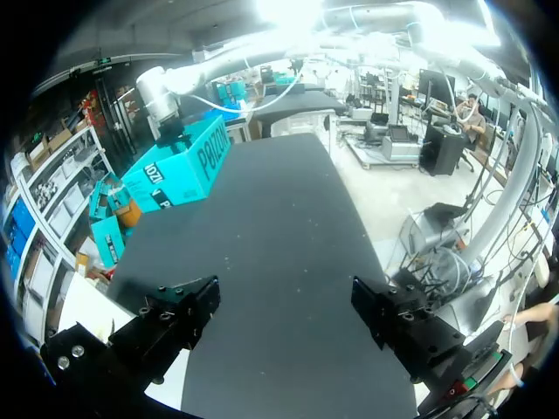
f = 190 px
Which has the larger depth value, the spot at pixel 348,125 or the spot at pixel 277,246? Tell me briefly.
Looks like the spot at pixel 348,125.

what is distance of the spot at pixel 131,159 to the camera
Tell me briefly.
I'd estimate 2.27 metres.

Is the spot at pixel 393,145 or the spot at pixel 265,285 the nearer one? Tell me briefly.
the spot at pixel 265,285

the depth at the spot at pixel 133,171? Tell me briefly.
About 0.46 metres from the camera.

Looking at this photo, what's the depth of the spot at pixel 377,86? Tell me briefly.
It's roughly 2.46 metres from the lens.

How far is it from the spot at pixel 348,125 over to the spot at pixel 393,145? Tell me briefly.
Close to 1.43 metres.

